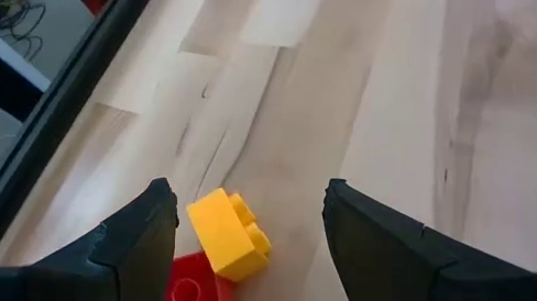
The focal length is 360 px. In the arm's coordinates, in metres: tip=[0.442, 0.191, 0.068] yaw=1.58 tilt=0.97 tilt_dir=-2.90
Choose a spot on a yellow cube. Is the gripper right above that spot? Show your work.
Yellow cube: pixel (229, 234)
Spot straight below the gripper: (290, 254)
Offset right in the picture ~ -0.020 m
Offset up in the picture ~ 0.002 m
Picture right, in the arm's axes = (cos(yaw), sin(yaw)) = (cos(1.58), sin(1.58)) = (-0.009, 1.000)
Picture up, in the arm's axes = (-sin(yaw), cos(yaw)) = (-1.000, -0.009)
Move = offset right * picture right + offset up * picture up = -0.020 * (-0.009, 1.000) + 0.002 * (-1.000, -0.009) = (-0.002, -0.020) m
Goal = tip + move = (0.442, 0.191) + (-0.002, -0.020) = (0.440, 0.171) m
Length of the move = sqrt((-0.002)**2 + (-0.020)**2) = 0.02010 m
Lined up (within 0.02 m)? 0.02010 >= 0.02, so no
